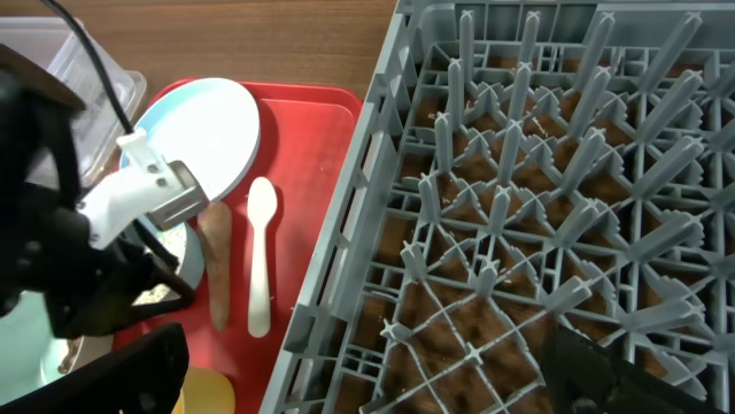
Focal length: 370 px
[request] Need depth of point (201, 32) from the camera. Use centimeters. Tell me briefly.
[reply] Point (201, 32) sits 54.0 cm from the camera.
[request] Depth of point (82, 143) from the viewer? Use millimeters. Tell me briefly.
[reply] Point (82, 143) has a depth from the camera of 457 mm.
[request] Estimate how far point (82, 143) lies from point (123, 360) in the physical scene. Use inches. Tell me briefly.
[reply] A straight line from point (123, 360) to point (82, 143) would be 19.8 in long.
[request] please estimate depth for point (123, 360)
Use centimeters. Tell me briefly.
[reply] The range from the camera to point (123, 360) is 7.1 cm.
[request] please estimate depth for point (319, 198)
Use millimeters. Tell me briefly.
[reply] Point (319, 198) sits 379 mm from the camera.
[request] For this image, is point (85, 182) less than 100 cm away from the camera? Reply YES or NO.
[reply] YES
